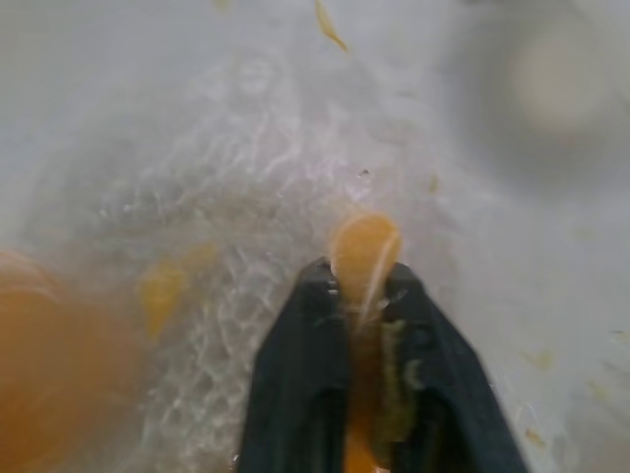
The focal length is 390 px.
**Question:** At what distance from the camera does the spot at (199, 446) appear in inches? Return JSON.
**Answer:** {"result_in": 3.6}

**Question:** What's the range from the camera to the spot at (109, 228) in inches? Return JSON.
**Answer:** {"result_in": 4.0}

**Question:** how much further is the spot at (158, 272) than the spot at (288, 314) from the cam
Report lengths in inches. Return JSON.
**Answer:** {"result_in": 0.8}

**Question:** State how much farther from the camera the spot at (138, 292) is than the spot at (390, 320). Report lengths in inches. Return JSON.
**Answer:** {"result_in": 0.8}

**Question:** So is the spot at (201, 433) further from the camera than 2.8 inches, would you say? Return JSON.
**Answer:** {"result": true}

**Question:** How far would I have to move to get from the spot at (109, 228) to the spot at (288, 314) in a straight line in inches? Return JSON.
**Answer:** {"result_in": 2.2}

